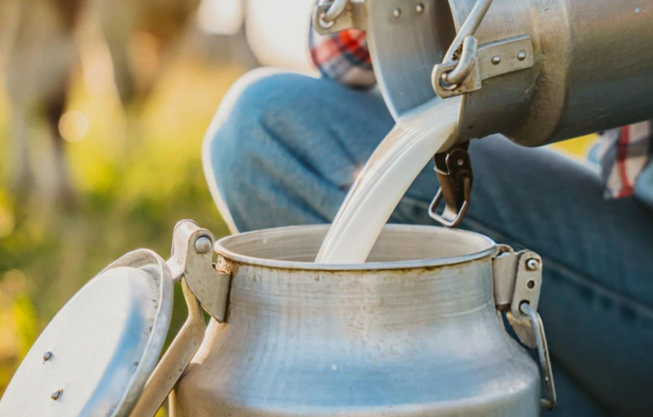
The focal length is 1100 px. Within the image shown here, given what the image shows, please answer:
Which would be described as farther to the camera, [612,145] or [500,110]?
[612,145]

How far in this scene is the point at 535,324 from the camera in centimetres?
96

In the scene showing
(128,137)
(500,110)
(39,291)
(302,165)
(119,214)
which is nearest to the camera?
(500,110)

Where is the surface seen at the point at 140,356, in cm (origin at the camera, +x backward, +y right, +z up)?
(-88, -15, -12)

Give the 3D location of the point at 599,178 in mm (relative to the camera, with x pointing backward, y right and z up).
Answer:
(-1415, 351, 38)

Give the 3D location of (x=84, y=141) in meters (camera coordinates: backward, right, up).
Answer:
(-5.02, -1.10, 0.30)

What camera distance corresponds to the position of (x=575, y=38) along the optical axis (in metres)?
0.99

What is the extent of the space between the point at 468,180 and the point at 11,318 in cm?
136

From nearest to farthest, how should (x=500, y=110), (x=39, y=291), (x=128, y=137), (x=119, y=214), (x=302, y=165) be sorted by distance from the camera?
(x=500, y=110)
(x=302, y=165)
(x=39, y=291)
(x=119, y=214)
(x=128, y=137)

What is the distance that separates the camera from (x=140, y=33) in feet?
17.4

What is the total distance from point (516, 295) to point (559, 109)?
18 centimetres

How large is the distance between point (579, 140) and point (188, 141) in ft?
5.40

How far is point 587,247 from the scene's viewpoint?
132 cm

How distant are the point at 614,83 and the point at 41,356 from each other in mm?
580

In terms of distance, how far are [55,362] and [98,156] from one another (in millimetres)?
3429

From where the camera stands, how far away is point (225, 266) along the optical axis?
972 millimetres

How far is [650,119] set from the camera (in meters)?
1.17

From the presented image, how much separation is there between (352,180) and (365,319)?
0.42 metres

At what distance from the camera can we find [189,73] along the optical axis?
964cm

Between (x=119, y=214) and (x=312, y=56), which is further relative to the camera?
(x=119, y=214)

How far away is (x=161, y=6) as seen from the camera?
5.20 m

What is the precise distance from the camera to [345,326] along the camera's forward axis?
2.97 feet

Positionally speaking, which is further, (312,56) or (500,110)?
(312,56)
